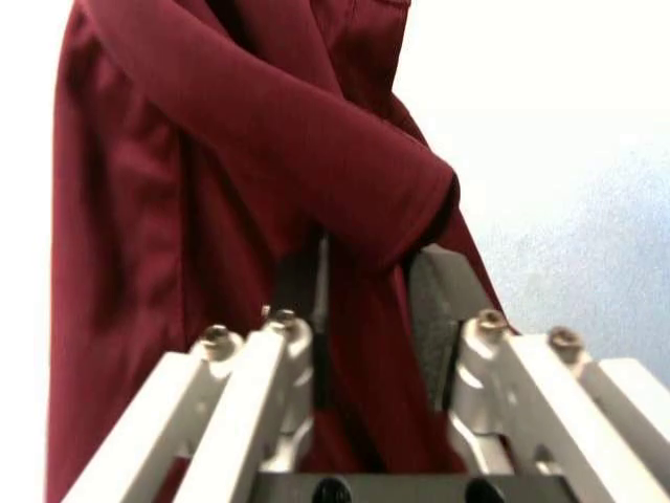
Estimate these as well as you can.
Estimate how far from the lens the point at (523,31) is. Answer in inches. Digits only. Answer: 19.5
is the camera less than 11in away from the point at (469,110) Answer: No
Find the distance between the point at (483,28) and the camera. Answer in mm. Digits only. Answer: 496
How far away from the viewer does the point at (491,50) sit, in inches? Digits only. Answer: 19.4
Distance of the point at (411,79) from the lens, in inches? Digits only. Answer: 19.6
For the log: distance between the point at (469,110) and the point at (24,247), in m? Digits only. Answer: 0.665
